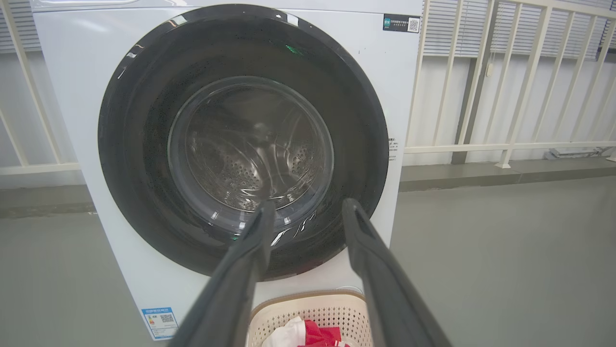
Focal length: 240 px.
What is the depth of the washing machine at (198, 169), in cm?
44.2
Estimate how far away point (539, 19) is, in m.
1.20
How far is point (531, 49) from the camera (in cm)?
126.4
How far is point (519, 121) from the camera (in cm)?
140.9
